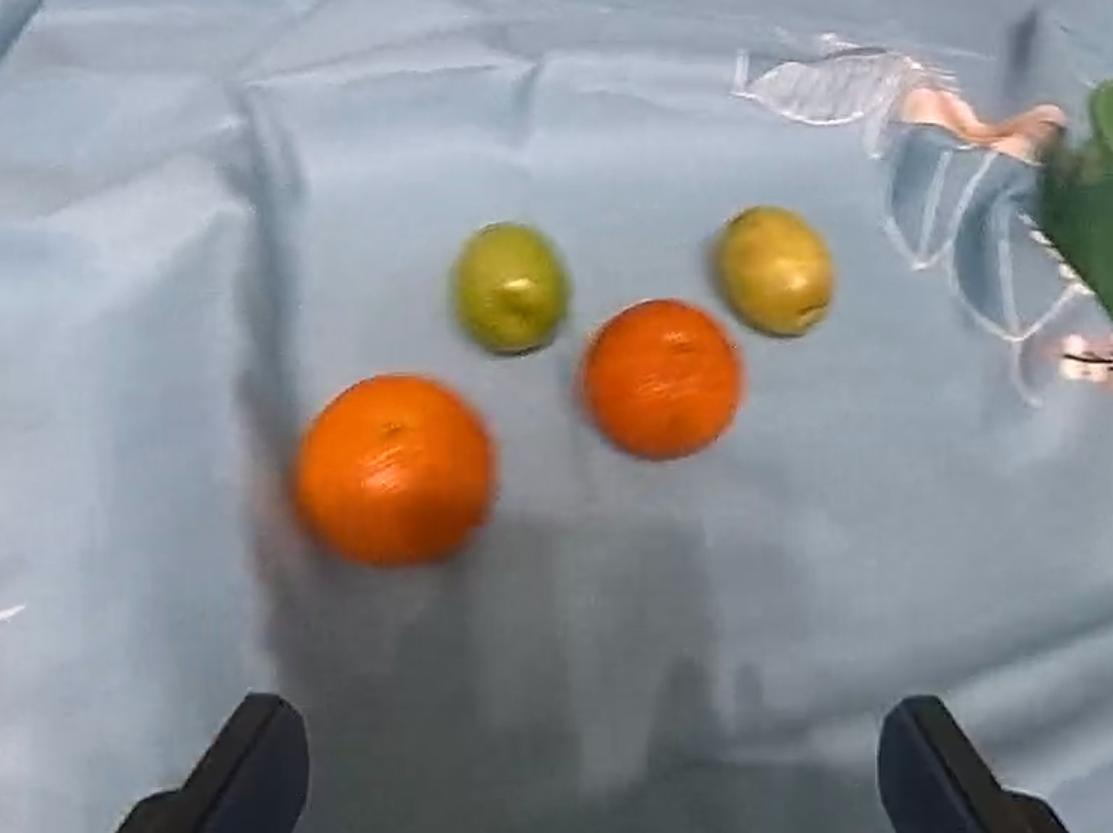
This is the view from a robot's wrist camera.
What displacement of the green fruit at (509, 275), in camera-frame left/right, up/down and forward/back, would make it coincide with the small orange fruit at (397, 468)?
1: left: 1.8 cm, up: 5.4 cm, back: 5.2 cm
2: left: 1.8 cm, down: 5.4 cm, back: 5.2 cm
Answer: 2
Assess: is the green fruit at (509, 275) too wide for a finger spread of 1.3 cm?
1: No
2: Yes
Answer: 2
Assess: is the small orange fruit at (397, 468) narrow enough for a finger spread of 2 cm?
1: No
2: Yes
Answer: 1
